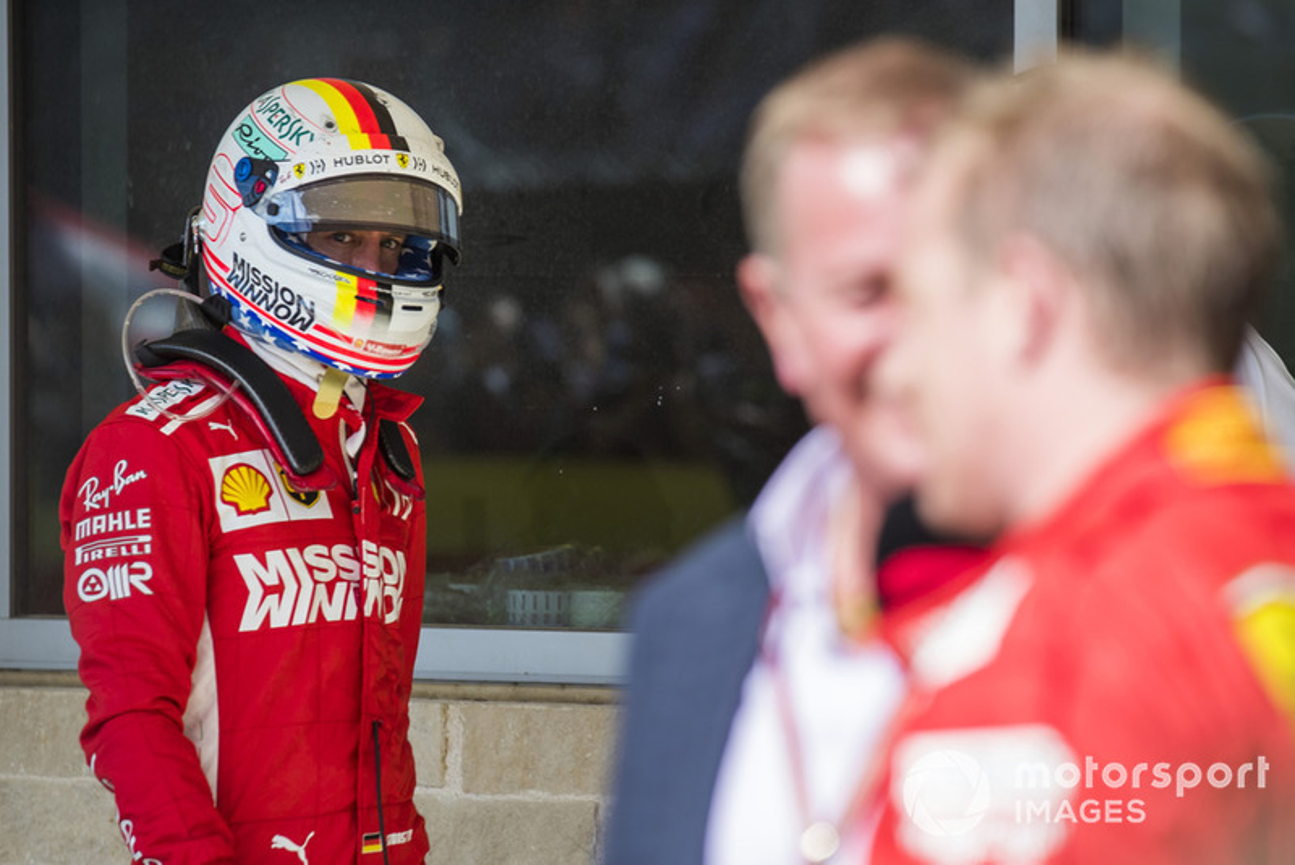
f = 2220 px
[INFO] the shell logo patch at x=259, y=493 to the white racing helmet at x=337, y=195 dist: 1 foot
